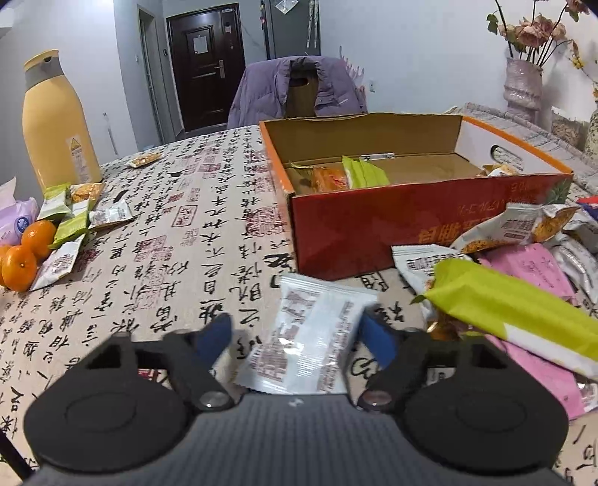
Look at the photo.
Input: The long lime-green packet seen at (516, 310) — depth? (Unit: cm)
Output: 10.4
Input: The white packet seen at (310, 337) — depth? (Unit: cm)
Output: 13.6
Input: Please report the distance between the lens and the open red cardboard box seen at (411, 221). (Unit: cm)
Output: 17.4
